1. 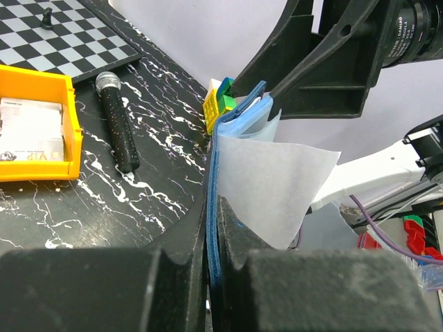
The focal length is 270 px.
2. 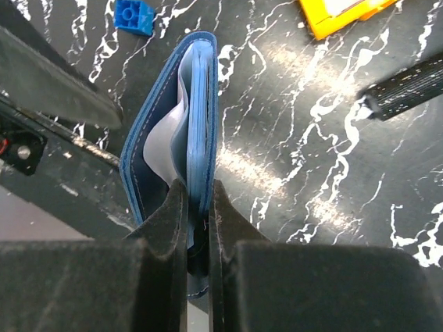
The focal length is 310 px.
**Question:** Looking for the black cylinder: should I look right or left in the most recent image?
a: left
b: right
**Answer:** b: right

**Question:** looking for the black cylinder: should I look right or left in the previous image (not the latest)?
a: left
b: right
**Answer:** a: left

